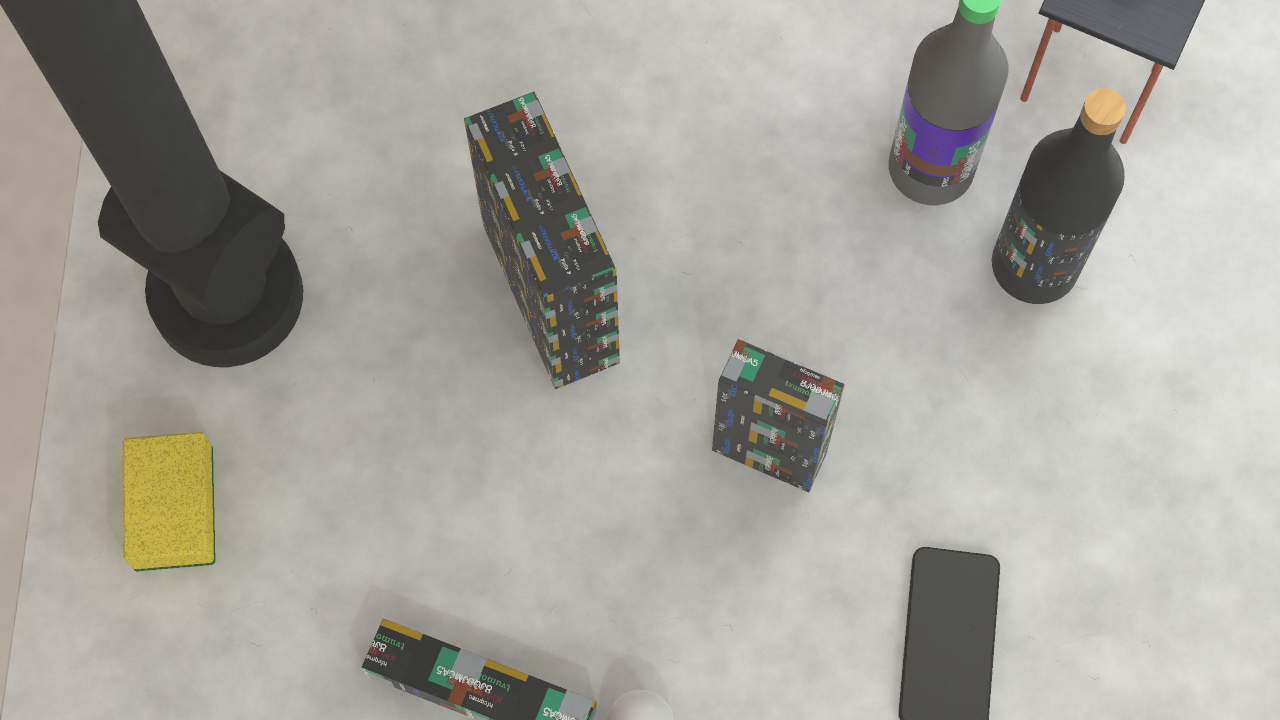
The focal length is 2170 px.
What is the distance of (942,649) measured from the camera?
5.719 feet

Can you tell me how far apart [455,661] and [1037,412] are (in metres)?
0.53

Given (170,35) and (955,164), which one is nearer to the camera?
(955,164)

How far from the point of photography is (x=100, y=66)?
1372mm

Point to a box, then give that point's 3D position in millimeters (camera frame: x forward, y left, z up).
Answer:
(466,679), at (1706, 137, -252)

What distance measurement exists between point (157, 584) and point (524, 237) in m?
0.43

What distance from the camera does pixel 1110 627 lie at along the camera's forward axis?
1757mm

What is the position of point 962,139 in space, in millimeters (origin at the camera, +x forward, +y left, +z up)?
(1761, -262, 179)

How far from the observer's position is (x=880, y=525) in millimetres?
1787

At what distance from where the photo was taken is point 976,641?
5.726 feet

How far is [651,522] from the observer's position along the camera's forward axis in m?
1.79

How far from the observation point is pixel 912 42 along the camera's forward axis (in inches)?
76.29

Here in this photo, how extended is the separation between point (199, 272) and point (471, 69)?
1.250 ft

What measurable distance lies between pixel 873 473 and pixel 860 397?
67 mm

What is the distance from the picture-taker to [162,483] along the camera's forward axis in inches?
69.29

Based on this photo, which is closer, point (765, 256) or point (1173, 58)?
point (1173, 58)

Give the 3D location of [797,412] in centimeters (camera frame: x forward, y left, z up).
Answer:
(163.1, -11.9, -4.0)

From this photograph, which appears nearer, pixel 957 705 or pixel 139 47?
pixel 139 47
